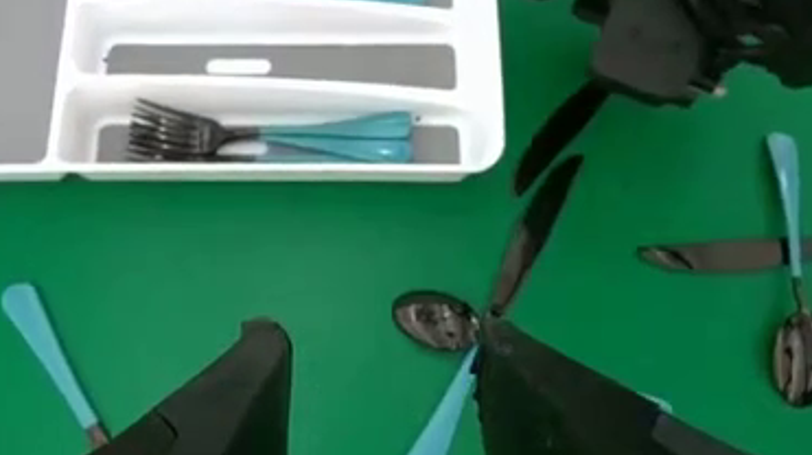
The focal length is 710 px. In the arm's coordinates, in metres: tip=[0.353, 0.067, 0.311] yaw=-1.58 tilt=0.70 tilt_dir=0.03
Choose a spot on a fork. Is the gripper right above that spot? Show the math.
Fork: pixel (174, 136)
Spot straight below the gripper: (368, 453)
Error right in the picture ≈ -0.117 m
Error up in the picture ≈ 0.188 m
Picture right, in the arm's axes = (cos(yaw), sin(yaw)) = (cos(-1.58), sin(-1.58)) = (-0.009, -1.000)
Picture up, in the arm's axes = (-sin(yaw), cos(yaw)) = (1.000, -0.009)
Move = error right × picture right + error up × picture up = -0.117 × (-0.009, -1.000) + 0.188 × (1.000, -0.009) = (0.189, 0.115) m
Goal = tip + move = (0.353, 0.067) + (0.189, 0.115) = (0.542, 0.182) m
Length of the move = √(0.189² + 0.115²) = 0.221 m
Lined up (within 0.02 m)? 0.221 ≥ 0.02, so no
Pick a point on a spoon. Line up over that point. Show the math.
Spoon: pixel (806, 353)
Spot straight below the gripper: (368, 453)
Error right in the picture ≈ 0.253 m
Error up in the picture ≈ 0.052 m
Picture right, in the arm's axes = (cos(yaw), sin(yaw)) = (cos(-1.58), sin(-1.58)) = (-0.009, -1.000)
Picture up, in the arm's axes = (-sin(yaw), cos(yaw)) = (1.000, -0.009)
Move = error right × picture right + error up × picture up = 0.253 × (-0.009, -1.000) + 0.052 × (1.000, -0.009) = (0.050, -0.253) m
Goal = tip + move = (0.353, 0.067) + (0.050, -0.253) = (0.403, -0.186) m
Length of the move = √(0.050² + (-0.253)²) = 0.258 m
Lined up to begin with (within 0.02 m)? 0.258 ≥ 0.02, so no
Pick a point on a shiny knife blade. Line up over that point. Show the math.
Shiny knife blade: pixel (732, 254)
Spot straight below the gripper: (368, 453)
Error right in the picture ≈ 0.224 m
Error up in the picture ≈ 0.114 m
Picture right, in the arm's axes = (cos(yaw), sin(yaw)) = (cos(-1.58), sin(-1.58)) = (-0.009, -1.000)
Picture up, in the arm's axes = (-sin(yaw), cos(yaw)) = (1.000, -0.009)
Move = error right × picture right + error up × picture up = 0.224 × (-0.009, -1.000) + 0.114 × (1.000, -0.009) = (0.112, -0.225) m
Goal = tip + move = (0.353, 0.067) + (0.112, -0.225) = (0.465, -0.158) m
Length of the move = √(0.112² + (-0.225)²) = 0.251 m
Lined up to begin with (within 0.02 m)? 0.251 ≥ 0.02, so no
